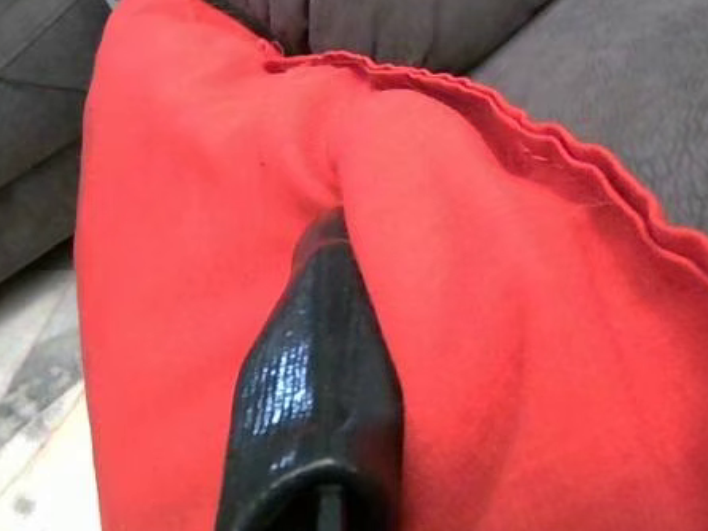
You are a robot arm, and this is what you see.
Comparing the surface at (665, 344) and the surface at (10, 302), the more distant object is the surface at (10, 302).
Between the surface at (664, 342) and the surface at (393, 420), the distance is 3cm.
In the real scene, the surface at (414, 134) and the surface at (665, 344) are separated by 5cm, point to point.
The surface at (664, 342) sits 7cm from the camera.
